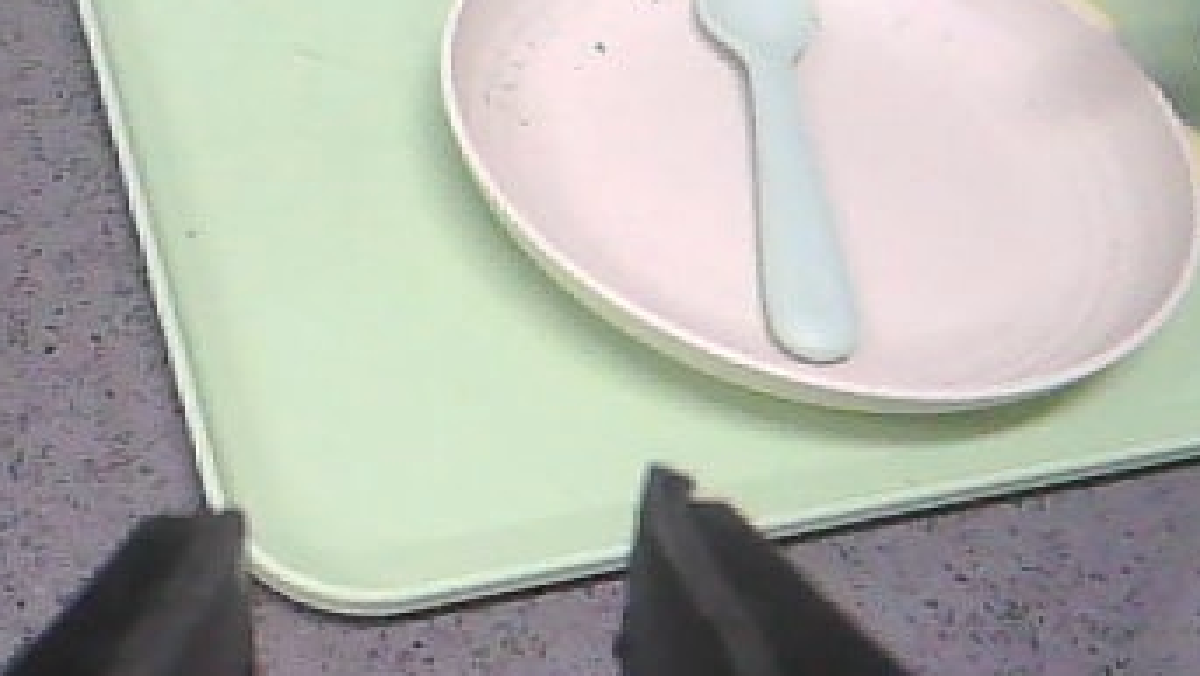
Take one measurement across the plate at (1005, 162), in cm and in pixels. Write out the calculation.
True span ≈ 19.4 cm
Edge pixels: (450, 24), (1190, 271)
Span in the image = √((1190 - 450)² + (271 - 24)²) = 780 px
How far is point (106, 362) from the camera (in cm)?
39.4
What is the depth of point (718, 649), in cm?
9.6
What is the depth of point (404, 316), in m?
0.413
